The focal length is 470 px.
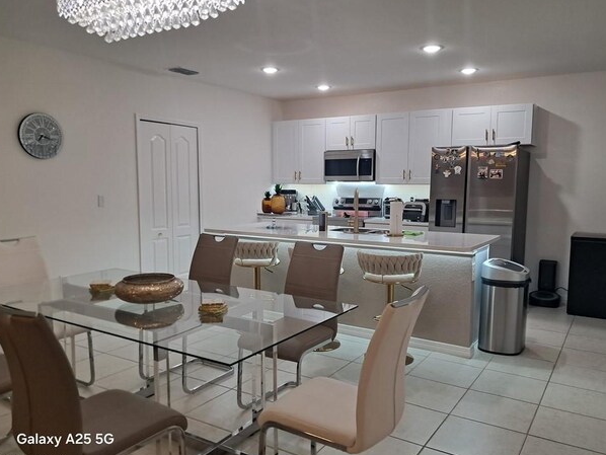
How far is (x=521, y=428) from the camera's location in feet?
8.67

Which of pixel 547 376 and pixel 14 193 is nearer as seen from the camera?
pixel 547 376

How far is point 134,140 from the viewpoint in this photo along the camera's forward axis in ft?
17.2

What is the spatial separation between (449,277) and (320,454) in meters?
1.88

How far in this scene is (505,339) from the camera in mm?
3747

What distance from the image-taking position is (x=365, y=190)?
6804 mm

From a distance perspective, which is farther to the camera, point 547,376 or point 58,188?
point 58,188

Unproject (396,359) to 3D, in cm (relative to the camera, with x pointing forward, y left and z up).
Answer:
(183, -37, -51)

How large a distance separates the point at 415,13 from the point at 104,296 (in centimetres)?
291

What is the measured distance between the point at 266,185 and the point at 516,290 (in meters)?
4.34

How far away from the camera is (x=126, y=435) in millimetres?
1753

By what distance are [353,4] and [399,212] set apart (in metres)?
1.67

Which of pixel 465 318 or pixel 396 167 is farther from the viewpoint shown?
pixel 396 167

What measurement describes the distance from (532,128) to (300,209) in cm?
337

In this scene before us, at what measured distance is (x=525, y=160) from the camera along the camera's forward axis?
17.6 ft

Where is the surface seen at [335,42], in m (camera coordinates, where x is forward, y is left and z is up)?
(4.19, -0.29, 1.64)

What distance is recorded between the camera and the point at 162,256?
18.5 feet

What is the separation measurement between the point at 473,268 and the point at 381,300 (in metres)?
0.83

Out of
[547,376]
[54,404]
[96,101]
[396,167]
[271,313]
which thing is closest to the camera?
[54,404]

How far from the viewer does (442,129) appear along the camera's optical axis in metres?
5.80

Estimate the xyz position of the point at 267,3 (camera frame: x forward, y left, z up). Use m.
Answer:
(3.33, 0.25, 1.57)

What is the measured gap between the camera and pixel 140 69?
17.0 feet

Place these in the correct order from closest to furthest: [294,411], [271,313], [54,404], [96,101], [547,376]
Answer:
1. [54,404]
2. [294,411]
3. [271,313]
4. [547,376]
5. [96,101]
